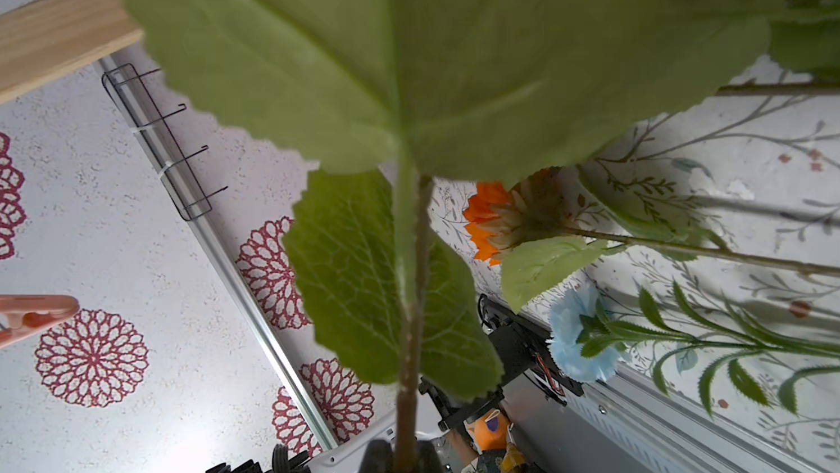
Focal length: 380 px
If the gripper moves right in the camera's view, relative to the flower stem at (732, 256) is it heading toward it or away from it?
toward it
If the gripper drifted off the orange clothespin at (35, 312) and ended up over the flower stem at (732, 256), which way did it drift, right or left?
right
